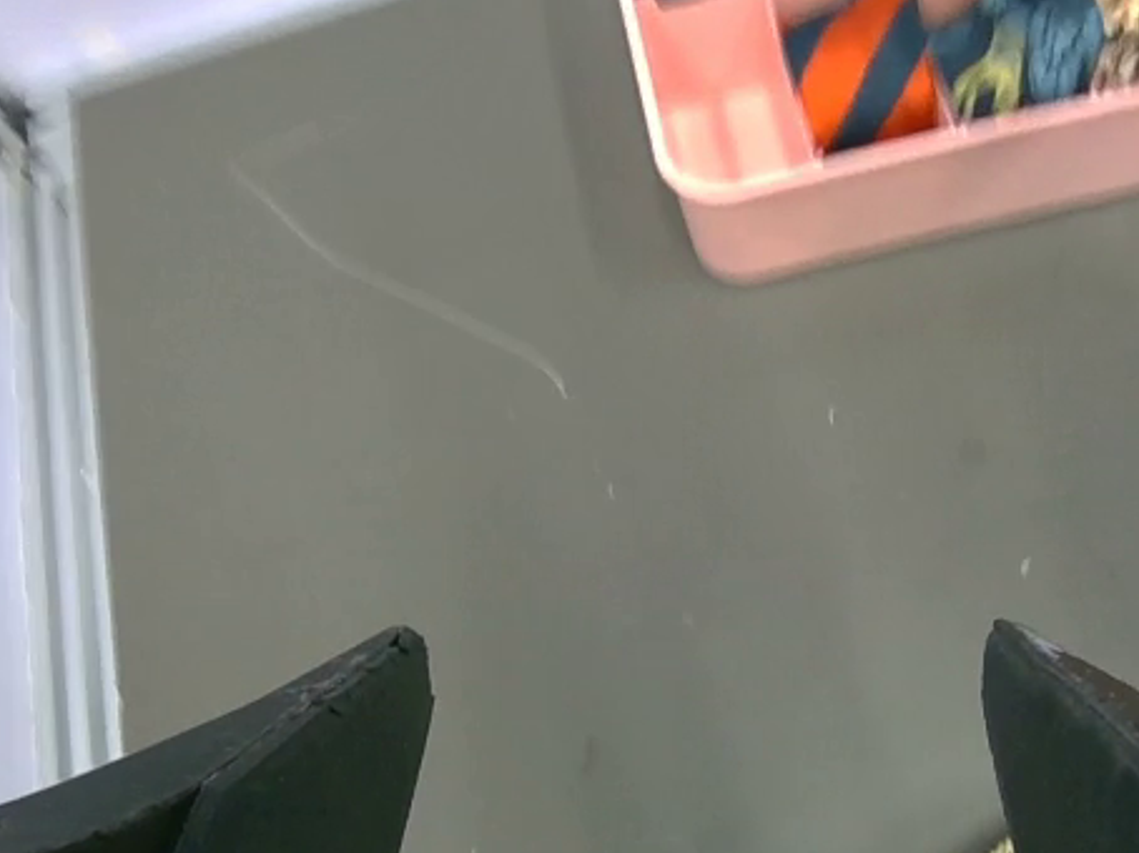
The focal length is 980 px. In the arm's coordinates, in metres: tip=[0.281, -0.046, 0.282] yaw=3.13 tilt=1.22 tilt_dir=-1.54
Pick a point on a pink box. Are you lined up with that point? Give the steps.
Pink box: pixel (1009, 156)
Where the gripper would land if lowered straight down: (786, 792)
Error right in the image: about 0.102 m
Error up in the image: about 0.249 m
Image right, in the arm's axes = (cos(yaw), sin(yaw)) = (cos(3.13), sin(3.13)) = (-1.000, 0.012)
Image up, in the arm's axes = (-sin(yaw), cos(yaw)) = (-0.012, -1.000)
Move = error right * image right + error up * image up = 0.102 * (-1.000, 0.012) + 0.249 * (-0.012, -1.000) = (-0.105, -0.248) m
New position = tip + move = (0.281, -0.046) + (-0.105, -0.248) = (0.176, -0.294) m
Length of the move = sqrt((-0.105)^2 + (-0.248)^2) = 0.269 m
Lined up (within 0.02 m)? 0.269 >= 0.02, so no
